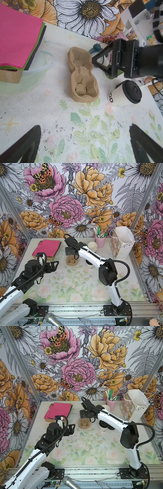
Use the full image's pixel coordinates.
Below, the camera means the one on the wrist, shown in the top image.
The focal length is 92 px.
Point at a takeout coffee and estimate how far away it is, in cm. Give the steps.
Position in the image: (125, 93)
Opposite edges: (122, 82), (126, 104)
Size in the image = sqrt((126 - 122)^2 + (104 - 82)^2) = 22 px
Actual size: about 8.4 cm
Depth = focal length * actual size / size in the image = 92 * 8.4 / 22 = 35.1 cm
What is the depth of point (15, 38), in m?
0.271
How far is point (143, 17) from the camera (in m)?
0.179
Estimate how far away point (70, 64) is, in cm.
34.0
